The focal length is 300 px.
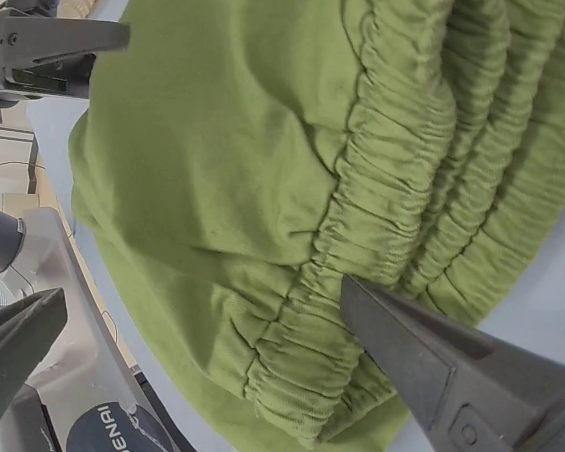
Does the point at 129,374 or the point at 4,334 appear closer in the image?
the point at 4,334

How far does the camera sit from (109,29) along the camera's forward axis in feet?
0.337

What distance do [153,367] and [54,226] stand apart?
0.901ft

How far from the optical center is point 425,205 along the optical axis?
0.319 feet

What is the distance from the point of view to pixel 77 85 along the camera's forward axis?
0.532 ft

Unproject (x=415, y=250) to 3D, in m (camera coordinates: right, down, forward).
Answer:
(0.047, 0.010, 0.106)

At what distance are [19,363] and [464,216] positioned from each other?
135 mm

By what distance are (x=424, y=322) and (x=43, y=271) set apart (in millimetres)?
402

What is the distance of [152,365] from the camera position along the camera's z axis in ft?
0.696

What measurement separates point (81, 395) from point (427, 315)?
0.842 ft

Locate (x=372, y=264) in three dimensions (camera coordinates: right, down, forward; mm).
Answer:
(31, 13, 104)

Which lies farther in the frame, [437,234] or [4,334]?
[437,234]

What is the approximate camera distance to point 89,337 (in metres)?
0.249

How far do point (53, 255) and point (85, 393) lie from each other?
0.200 metres

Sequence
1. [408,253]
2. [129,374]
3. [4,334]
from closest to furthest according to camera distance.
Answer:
[4,334], [408,253], [129,374]

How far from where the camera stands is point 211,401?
0.126 metres

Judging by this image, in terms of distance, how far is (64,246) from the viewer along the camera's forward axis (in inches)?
12.57

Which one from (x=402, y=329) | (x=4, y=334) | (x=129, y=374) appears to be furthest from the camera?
(x=129, y=374)

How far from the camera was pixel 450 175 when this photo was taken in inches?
3.76

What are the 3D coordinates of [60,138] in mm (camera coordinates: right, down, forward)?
(-365, -132, 383)

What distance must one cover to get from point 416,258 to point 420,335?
0.135 ft

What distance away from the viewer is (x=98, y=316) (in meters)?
0.271
